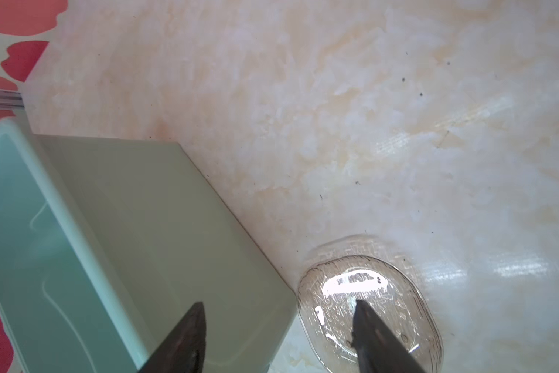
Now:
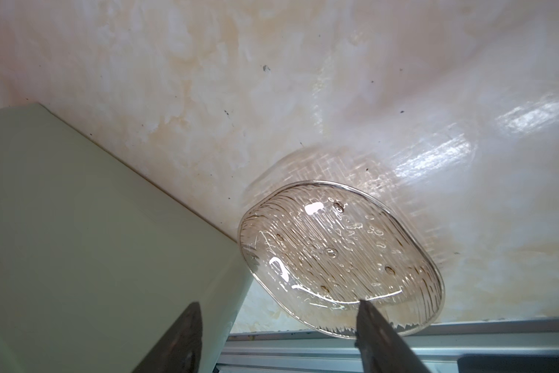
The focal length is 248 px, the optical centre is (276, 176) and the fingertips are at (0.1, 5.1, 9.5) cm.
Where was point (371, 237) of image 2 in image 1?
[397, 308]
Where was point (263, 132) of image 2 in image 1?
[341, 216]
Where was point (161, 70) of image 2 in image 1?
[287, 160]
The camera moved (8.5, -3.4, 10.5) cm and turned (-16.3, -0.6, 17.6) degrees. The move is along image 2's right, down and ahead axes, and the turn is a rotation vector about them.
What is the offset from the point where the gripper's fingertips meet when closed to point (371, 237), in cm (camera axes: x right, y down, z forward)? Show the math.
Same point in image 1: (397, 308)
Lens distortion: small, but non-square pixels can throw off triangulation
Depth ≈ 18.3 cm
Right of the camera ≈ 7.1 cm
Down from the camera ≈ 4.2 cm
From the fingertips = (right, down, depth) - fingertips = (7.1, 4.2, 18.3) - (0.1, 5.1, 9.5) = (7.0, -0.9, 8.8) cm
Between the fingers? no
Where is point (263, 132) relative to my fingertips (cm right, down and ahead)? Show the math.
Same point in image 1: (341, 216)
Lens distortion: small
With the camera's turn undone = (341, 216) rotated by (16.3, 0.6, -17.6) degrees = (342, 124)
Disparity in x = 342 - 263 = 79 px
Pixels from centre = 342 - 276 = 66 px
Depth = (focal length · move right - pixels from centre · move ahead) / disparity = (248 · 8.5 - 66 · 10.5) / 79 = (2108 - 693) / 79 = 1415 / 79 = 17.9 cm
Right of the camera ≈ -0.9 cm
Down from the camera ≈ -2.9 cm
From the fingertips = (right, down, depth) - fingertips = (-0.9, -2.9, 17.9) - (0.1, 5.1, 9.5) = (-1.0, -8.0, 8.4) cm
Between the fingers? no
